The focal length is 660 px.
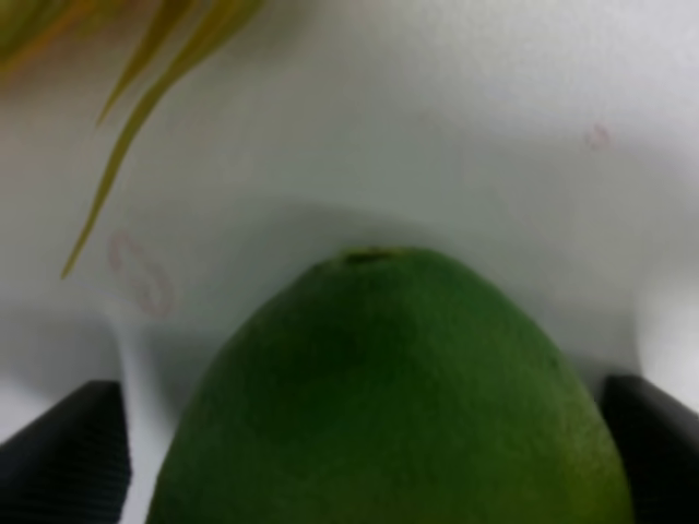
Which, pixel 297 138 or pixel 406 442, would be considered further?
pixel 297 138

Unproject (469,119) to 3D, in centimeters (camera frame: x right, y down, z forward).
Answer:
(1.9, -2.2, 10.1)

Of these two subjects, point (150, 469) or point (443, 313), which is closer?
point (443, 313)

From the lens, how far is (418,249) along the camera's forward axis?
10.9 cm

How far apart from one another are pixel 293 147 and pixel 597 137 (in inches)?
1.84

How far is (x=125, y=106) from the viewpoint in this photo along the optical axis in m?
0.10

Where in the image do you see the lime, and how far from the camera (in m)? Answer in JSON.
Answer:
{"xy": [392, 383], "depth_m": 0.083}

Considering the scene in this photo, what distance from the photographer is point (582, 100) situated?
0.323 feet

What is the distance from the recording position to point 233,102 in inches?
4.04

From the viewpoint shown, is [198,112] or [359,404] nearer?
[359,404]

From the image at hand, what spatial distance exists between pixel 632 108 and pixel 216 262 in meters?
0.07

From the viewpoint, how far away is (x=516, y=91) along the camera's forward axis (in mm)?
98

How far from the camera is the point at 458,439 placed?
0.08 m

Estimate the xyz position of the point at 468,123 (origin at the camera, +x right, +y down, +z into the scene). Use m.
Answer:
(0.018, -0.022, 0.101)

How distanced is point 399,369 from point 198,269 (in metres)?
0.05

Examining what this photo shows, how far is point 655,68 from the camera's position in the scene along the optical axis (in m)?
0.10

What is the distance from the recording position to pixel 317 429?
0.08 m

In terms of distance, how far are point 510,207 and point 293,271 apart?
3.8cm
